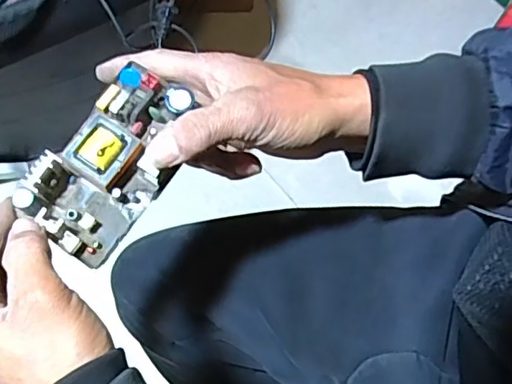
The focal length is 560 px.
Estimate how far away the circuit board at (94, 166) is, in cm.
35.5
